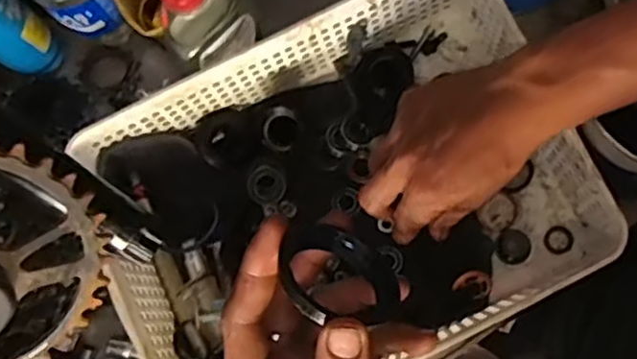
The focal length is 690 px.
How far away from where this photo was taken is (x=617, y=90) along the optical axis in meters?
0.404

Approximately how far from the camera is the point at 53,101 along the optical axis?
1.896ft

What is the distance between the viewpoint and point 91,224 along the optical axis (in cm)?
32.4

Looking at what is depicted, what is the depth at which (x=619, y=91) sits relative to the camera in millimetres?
404

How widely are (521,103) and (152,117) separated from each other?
0.266 meters

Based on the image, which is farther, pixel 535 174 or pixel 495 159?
pixel 535 174

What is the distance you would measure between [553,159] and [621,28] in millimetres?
146

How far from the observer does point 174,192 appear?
0.562m

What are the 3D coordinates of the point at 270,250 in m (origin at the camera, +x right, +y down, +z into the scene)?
(-0.021, 0.032, 0.308)

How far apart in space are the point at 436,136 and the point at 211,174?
196 millimetres

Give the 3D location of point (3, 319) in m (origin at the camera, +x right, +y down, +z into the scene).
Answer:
(-0.133, 0.060, 0.301)

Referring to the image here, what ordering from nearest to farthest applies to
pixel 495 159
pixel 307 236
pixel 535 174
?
pixel 307 236
pixel 495 159
pixel 535 174

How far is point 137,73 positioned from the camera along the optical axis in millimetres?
595

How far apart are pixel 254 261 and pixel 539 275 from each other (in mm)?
284

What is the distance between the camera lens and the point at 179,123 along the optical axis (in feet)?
1.778

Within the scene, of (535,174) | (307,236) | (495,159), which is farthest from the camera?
(535,174)

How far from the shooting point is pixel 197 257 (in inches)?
21.22

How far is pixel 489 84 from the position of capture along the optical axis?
0.442 meters

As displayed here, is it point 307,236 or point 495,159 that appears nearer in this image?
point 307,236

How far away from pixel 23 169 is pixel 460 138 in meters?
0.256

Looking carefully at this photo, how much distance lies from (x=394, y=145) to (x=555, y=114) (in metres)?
0.106

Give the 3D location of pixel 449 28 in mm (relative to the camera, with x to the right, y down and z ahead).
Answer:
(108, -123, 569)
